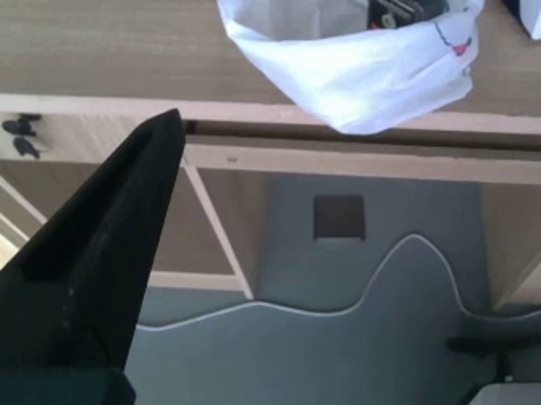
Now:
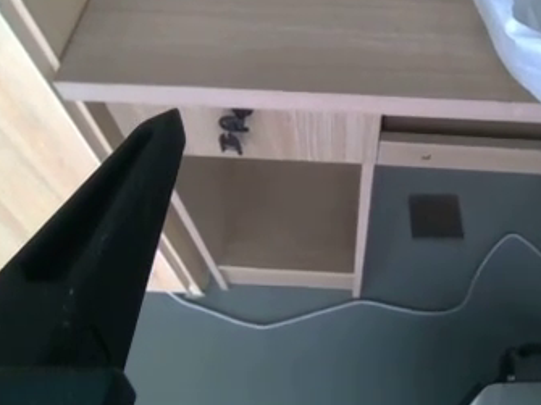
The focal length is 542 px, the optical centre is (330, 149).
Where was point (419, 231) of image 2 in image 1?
[321, 232]
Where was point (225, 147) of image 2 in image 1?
[23, 151]
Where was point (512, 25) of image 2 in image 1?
[232, 27]
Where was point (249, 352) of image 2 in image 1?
[139, 354]
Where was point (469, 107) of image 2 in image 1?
[235, 109]
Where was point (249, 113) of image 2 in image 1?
[37, 118]
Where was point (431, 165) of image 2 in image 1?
[243, 167]
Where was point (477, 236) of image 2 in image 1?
[379, 237]
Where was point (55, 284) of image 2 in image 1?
on the gripper
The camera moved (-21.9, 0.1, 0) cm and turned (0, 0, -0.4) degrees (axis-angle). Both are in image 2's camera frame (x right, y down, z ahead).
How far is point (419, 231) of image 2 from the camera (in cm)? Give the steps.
Same point in image 1: (321, 232)
Lens distortion: small
With the camera's turn undone = (321, 232) rotated by (0, 0, 0.4) degrees = (320, 232)
Disparity in x = 320 − 419 = -99 px
Pixels from centre = 320 − 330 = -10 px
Depth = (focal length × move right − pixels from centre × move ahead) ÷ disparity = (542 × (-21.9) − (-10) × 0) ÷ (-99) = (-11869.8 − 0) ÷ (-99) = -11869.8 ÷ (-99) = 119.9 cm
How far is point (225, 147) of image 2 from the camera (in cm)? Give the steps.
Same point in image 1: (23, 151)
Lens distortion: small
With the camera's turn undone = (23, 151) rotated by (0, 0, 0.4) degrees = (23, 149)
Disparity in x = 23 − 225 = -202 px
Pixels from centre = 23 − 330 = -307 px
Depth = (focal length × move right − pixels from centre × move ahead) ÷ disparity = (542 × (-21.9) − (-307) × 0) ÷ (-202) = (-11869.8 − 0) ÷ (-202) = -11869.8 ÷ (-202) = 58.8 cm
